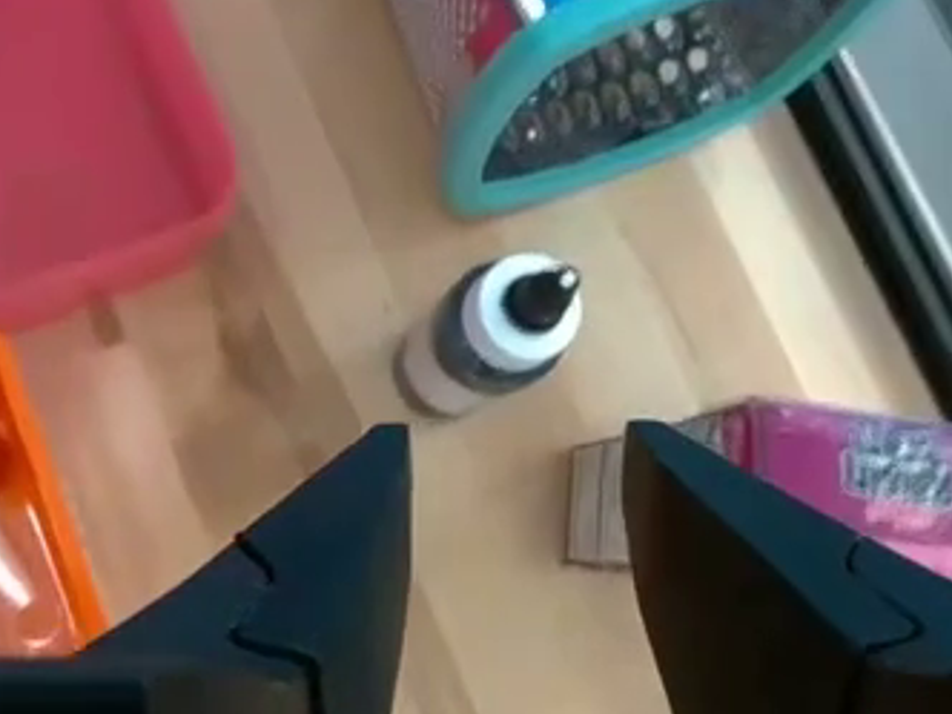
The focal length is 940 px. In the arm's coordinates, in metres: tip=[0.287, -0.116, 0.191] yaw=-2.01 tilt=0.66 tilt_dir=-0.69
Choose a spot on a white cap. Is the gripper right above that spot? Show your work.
White cap: at (494, 334)
Spot straight below the gripper: (358, 537)
Gap right in the image ≈ 0.023 m
Gap up in the image ≈ 0.046 m
Image right, in the arm's axes = (cos(yaw), sin(yaw)) = (cos(-2.01), sin(-2.01)) = (-0.425, -0.905)
Image up, in the arm's axes = (-sin(yaw), cos(yaw)) = (0.905, -0.425)
Move = gap right · image right + gap up · image up = 0.023 · (-0.425, -0.905) + 0.046 · (0.905, -0.425) = (0.032, -0.040) m
Target = tip + move = (0.287, -0.116) + (0.032, -0.040) = (0.319, -0.156) m
Distance to move = √(0.032² + (-0.040)²) = 0.051 m
Lined up (within 0.02 m)? 0.051 ≥ 0.02, so no
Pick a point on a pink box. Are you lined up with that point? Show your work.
Pink box: at (881, 491)
Spot straight below the gripper: (358, 537)
Gap right in the image ≈ 0.105 m
Gap up in the image ≈ 0.006 m
Image right, in the arm's axes = (cos(yaw), sin(yaw)) = (cos(-2.01), sin(-2.01)) = (-0.425, -0.905)
Image up, in the arm's axes = (-sin(yaw), cos(yaw)) = (0.905, -0.425)
Move = gap right · image right + gap up · image up = 0.105 · (-0.425, -0.905) + 0.006 · (0.905, -0.425) = (-0.039, -0.098) m
Target = tip + move = (0.287, -0.116) + (-0.039, -0.098) = (0.248, -0.214) m
Distance to move = √((-0.039)² + (-0.098)²) = 0.105 m
Lined up (within 0.02 m)? 0.105 ≥ 0.02, so no
